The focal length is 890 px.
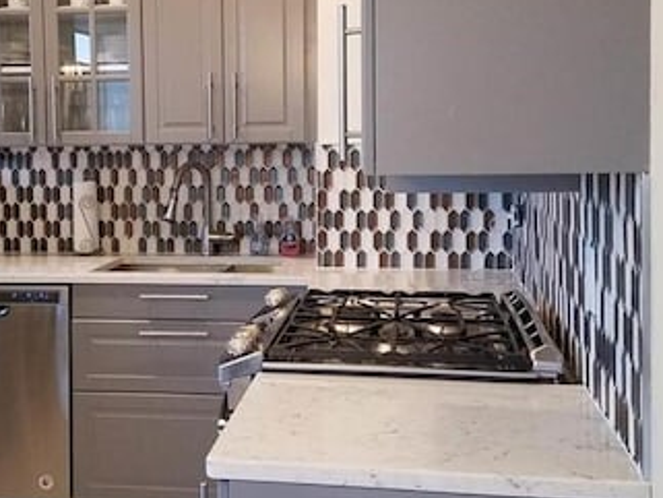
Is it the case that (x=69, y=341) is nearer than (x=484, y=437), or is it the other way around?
(x=484, y=437)

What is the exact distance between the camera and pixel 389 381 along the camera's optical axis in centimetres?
183

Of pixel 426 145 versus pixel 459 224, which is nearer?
pixel 426 145

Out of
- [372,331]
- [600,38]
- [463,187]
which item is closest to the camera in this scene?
[600,38]

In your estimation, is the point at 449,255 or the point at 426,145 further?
the point at 449,255

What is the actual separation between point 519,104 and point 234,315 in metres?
1.89

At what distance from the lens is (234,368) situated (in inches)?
74.1

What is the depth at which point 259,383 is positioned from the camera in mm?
1792

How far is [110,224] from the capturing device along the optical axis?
144 inches

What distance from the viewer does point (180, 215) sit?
3.63 metres

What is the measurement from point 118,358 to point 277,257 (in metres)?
0.79

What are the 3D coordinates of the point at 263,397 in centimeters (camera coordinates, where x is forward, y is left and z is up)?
(170, 13, -28)

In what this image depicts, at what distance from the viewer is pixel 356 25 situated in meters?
3.06

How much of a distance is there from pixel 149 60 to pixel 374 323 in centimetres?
152

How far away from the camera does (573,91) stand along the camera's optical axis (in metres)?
1.34

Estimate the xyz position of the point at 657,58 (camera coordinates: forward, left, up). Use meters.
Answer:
(1.29, -0.45, 0.27)

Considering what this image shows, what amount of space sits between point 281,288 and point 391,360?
112 cm

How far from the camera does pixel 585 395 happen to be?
5.81ft

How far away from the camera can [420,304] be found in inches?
97.6

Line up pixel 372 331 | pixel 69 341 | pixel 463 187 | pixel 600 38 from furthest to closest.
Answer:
pixel 69 341
pixel 372 331
pixel 463 187
pixel 600 38

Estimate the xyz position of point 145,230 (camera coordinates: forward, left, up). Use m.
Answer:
(3.64, 0.77, 0.07)

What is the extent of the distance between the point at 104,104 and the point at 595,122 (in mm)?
2363

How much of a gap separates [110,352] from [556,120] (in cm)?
215
